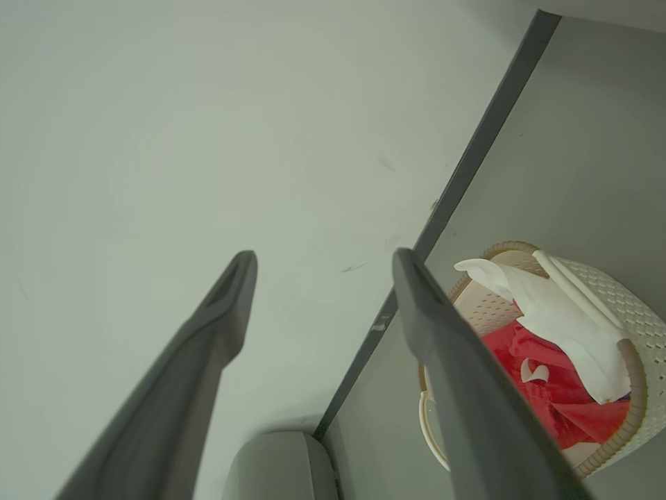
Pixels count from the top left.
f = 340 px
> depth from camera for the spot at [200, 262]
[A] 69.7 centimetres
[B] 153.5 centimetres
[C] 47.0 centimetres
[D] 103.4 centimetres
A
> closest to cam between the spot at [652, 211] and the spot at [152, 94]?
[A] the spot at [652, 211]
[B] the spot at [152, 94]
A
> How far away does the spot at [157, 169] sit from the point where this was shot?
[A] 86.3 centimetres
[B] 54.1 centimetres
B
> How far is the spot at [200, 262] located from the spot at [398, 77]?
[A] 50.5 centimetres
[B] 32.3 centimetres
A
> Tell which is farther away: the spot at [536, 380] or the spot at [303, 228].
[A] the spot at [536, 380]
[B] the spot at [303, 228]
B
